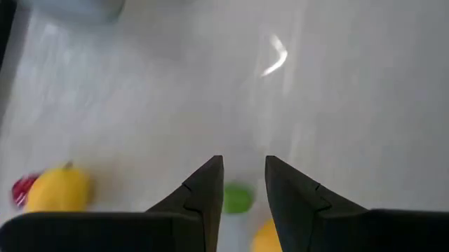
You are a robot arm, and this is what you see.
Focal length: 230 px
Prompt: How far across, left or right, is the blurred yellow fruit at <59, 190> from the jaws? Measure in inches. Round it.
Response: Laterally, the blurred yellow fruit at <59, 190> lies away from the gripper tips by 6 in left.

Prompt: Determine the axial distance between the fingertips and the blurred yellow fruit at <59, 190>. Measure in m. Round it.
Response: Ignoring sideways offset, the blurred yellow fruit at <59, 190> is ahead of the fingertips along the gripper's pointing direction by 0.08 m.

